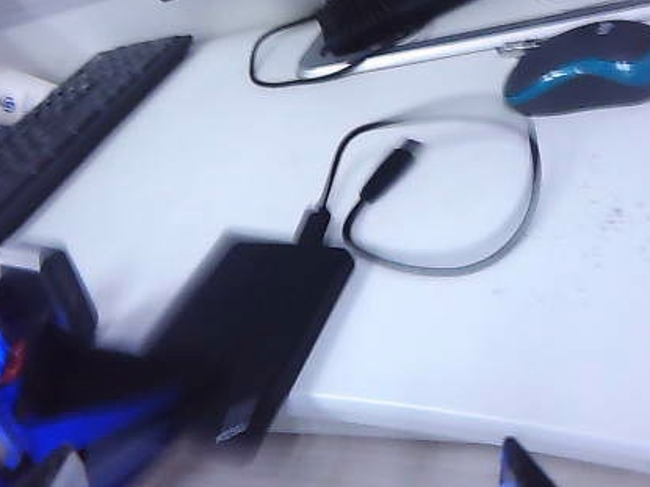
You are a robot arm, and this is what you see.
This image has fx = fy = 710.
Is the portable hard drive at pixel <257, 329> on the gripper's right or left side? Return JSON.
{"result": "left"}
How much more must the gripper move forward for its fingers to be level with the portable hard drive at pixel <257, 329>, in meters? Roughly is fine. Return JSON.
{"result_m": 0.19}
